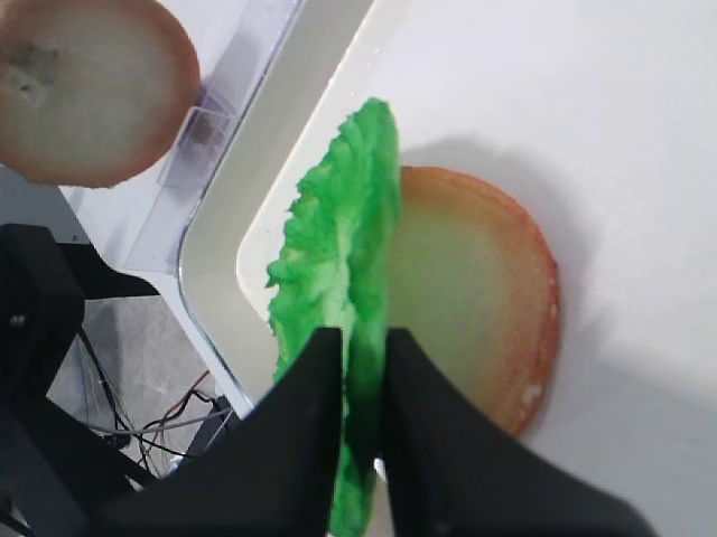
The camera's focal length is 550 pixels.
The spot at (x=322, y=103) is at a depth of 0.232 meters.
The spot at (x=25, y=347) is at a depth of 0.362 meters.
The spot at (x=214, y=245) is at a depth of 0.248 meters.
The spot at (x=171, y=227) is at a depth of 0.262 meters.
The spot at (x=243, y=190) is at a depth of 0.241 meters.
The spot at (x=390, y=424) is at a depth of 0.100 meters.
